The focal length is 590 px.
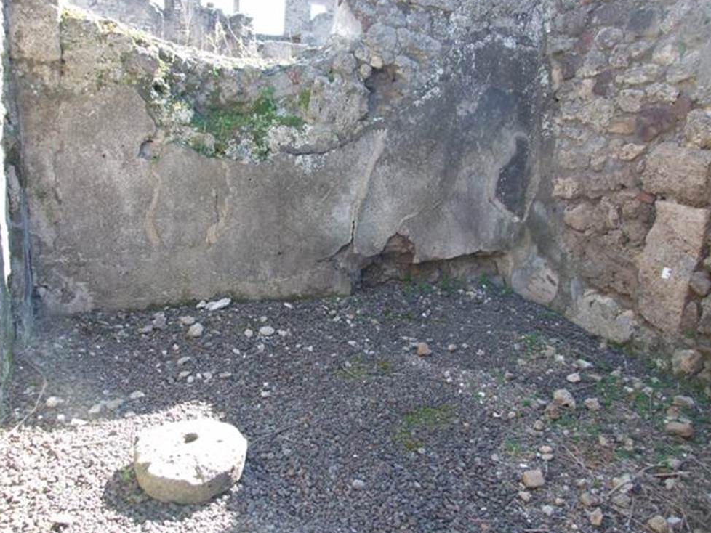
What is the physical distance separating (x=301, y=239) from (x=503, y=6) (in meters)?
1.63

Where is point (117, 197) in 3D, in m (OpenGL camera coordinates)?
(-1.10, 0.32, -2.69)

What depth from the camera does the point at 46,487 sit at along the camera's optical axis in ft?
5.88

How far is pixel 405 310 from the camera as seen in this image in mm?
3060

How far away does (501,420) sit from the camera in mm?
2274

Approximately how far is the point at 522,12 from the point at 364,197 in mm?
1317

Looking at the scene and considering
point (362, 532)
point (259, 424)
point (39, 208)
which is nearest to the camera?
point (362, 532)

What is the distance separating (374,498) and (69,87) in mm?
2138

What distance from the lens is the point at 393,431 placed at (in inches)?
85.8

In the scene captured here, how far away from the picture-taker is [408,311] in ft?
10.0

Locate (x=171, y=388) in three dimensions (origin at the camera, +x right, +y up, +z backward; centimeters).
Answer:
(-75, -50, -237)

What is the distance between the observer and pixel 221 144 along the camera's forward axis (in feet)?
9.23

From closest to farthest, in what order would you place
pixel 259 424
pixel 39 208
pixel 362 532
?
pixel 362 532 → pixel 259 424 → pixel 39 208

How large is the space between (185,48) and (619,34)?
2.08 m

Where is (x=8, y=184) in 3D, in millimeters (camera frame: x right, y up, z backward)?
(-1446, 344, -2427)

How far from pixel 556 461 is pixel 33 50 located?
2.67 metres

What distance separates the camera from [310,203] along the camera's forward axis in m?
2.96

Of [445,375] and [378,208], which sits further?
[378,208]

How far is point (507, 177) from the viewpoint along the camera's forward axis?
10.7 feet

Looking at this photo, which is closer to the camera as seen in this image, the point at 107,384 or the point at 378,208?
the point at 107,384

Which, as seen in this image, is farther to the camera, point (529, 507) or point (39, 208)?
point (39, 208)

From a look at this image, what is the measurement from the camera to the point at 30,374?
232 cm

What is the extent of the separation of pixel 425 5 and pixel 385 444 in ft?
7.21
